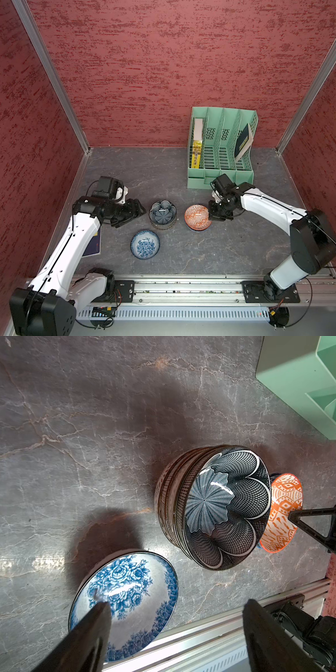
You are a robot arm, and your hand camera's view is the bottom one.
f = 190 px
| forward reach from the gripper tips to the blue-white floral bowl @ (124, 598) (centimetres) | 10.4 |
| measured depth of the dark flower-shaped bowl @ (223, 507) (centimetres) | 23.1 |
| the blue-white floral bowl @ (124, 598) offset from gripper (L/R) (centimetres) | 6.6 left |
| the dark flower-shaped bowl @ (223, 507) side-to-side offset relative to the gripper (centimetres) | 5.8 right |
